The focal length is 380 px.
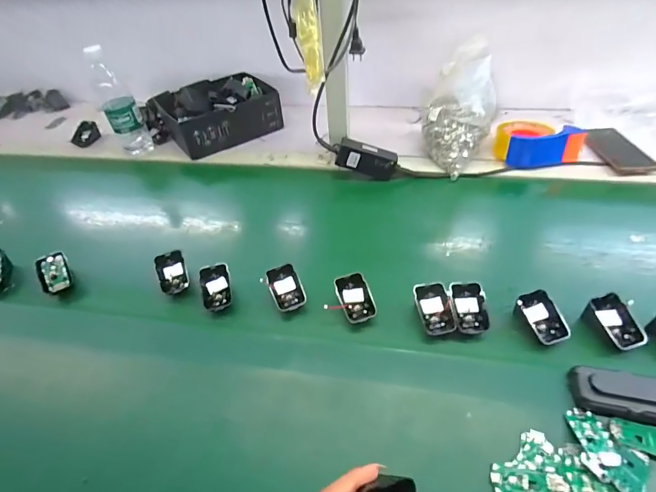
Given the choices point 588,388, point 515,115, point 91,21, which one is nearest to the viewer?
point 588,388

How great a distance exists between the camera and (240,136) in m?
0.872

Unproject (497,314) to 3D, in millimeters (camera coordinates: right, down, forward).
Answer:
(239, 96, 535)

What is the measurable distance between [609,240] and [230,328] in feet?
2.017

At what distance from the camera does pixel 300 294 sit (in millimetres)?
545

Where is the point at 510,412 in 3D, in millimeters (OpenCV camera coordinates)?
(207, 189, 431)

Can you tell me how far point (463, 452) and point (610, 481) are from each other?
0.440ft

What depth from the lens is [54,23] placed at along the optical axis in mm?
1058

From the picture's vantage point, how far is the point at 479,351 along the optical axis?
1.623ft

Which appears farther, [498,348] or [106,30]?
[106,30]

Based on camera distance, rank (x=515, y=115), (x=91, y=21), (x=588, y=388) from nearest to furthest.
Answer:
(x=588, y=388), (x=515, y=115), (x=91, y=21)

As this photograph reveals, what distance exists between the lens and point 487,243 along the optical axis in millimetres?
622

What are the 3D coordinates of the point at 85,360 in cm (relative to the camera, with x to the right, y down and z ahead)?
(-33.9, 16.0, 53.0)

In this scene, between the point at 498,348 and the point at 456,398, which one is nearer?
the point at 456,398

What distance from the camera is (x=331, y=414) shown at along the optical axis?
1.510ft

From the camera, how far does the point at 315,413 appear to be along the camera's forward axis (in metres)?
0.463

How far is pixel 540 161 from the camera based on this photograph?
29.41 inches

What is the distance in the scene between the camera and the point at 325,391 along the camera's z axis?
18.67 inches

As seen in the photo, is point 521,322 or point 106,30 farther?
point 106,30

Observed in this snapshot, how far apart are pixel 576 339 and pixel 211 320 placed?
494 millimetres

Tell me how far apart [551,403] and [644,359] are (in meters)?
0.146

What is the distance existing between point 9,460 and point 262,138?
0.718 metres

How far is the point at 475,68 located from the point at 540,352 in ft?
1.501
